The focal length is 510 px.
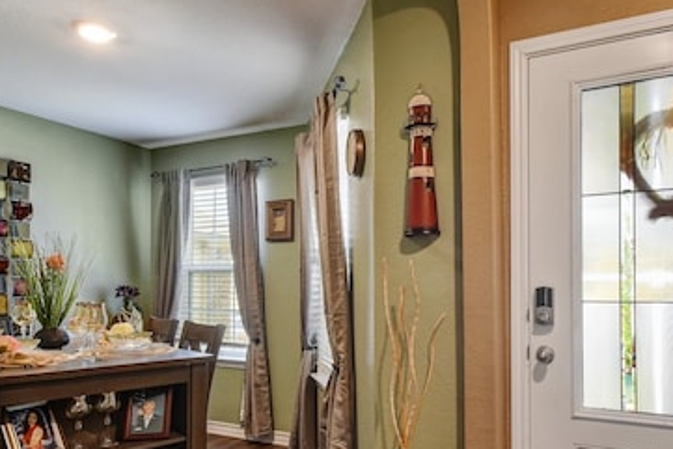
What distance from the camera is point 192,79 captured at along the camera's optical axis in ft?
10.8

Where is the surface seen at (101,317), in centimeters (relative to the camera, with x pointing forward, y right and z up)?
(233, -99, -42)

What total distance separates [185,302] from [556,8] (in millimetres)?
3682

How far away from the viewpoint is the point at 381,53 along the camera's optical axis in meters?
2.22

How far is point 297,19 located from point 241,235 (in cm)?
194

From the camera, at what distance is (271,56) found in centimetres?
298

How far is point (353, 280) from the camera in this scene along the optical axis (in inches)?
97.3

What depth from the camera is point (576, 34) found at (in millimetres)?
1794

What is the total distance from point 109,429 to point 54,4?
1862mm

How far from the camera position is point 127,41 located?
288cm

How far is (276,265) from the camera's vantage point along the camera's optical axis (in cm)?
401

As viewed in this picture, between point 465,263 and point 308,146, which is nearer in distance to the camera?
point 465,263

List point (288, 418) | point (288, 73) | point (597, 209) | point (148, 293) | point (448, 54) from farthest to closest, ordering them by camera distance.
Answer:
point (148, 293), point (288, 418), point (288, 73), point (448, 54), point (597, 209)

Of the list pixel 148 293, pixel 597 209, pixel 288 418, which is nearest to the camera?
pixel 597 209

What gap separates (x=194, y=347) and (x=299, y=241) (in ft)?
4.17

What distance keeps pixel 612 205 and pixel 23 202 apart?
381 cm

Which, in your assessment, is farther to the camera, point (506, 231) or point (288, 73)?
point (288, 73)

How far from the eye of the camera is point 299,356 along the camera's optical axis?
381cm

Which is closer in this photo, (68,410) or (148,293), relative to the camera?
(68,410)

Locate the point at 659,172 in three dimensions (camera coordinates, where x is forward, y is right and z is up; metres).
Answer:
(1.63, 1.10, 0.18)

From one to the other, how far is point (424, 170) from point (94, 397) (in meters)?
1.43

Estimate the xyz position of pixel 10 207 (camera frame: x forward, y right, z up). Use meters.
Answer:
(3.84, -2.17, 0.08)

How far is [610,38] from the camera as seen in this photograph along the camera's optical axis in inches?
68.2
